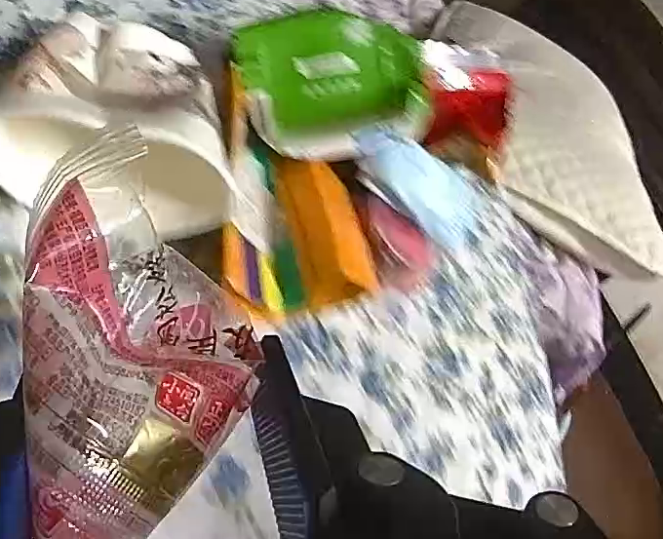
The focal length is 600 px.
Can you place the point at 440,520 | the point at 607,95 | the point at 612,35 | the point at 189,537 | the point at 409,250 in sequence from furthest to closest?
the point at 612,35, the point at 607,95, the point at 409,250, the point at 189,537, the point at 440,520

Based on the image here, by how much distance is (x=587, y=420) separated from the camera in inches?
58.42

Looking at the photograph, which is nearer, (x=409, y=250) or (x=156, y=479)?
(x=156, y=479)

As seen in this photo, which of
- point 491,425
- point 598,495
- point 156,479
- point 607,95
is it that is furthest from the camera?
point 598,495

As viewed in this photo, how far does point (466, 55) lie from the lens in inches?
10.85

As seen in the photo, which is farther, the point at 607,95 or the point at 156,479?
the point at 607,95

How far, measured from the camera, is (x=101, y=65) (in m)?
0.20

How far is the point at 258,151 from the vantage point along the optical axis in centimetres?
25.3

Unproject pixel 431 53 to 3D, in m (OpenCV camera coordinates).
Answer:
(0.050, -0.096, 0.262)

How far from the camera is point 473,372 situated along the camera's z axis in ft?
1.01

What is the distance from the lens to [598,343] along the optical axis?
58.6 centimetres

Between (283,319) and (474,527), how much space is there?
162 millimetres

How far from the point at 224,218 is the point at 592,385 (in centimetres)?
163.4

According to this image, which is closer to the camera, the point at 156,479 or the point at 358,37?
the point at 156,479

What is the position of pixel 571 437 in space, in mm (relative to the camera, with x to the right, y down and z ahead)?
(627, 421, 1398)

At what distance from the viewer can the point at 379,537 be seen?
0.08 meters

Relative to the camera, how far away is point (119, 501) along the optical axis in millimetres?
94

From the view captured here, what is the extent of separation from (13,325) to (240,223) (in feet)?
0.30

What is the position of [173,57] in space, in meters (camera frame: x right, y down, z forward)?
(-0.059, -0.082, 0.217)

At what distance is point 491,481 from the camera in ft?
0.91

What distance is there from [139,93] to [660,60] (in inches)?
49.69

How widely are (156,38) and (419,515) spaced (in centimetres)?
20.3

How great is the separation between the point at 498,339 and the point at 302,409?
0.853 ft
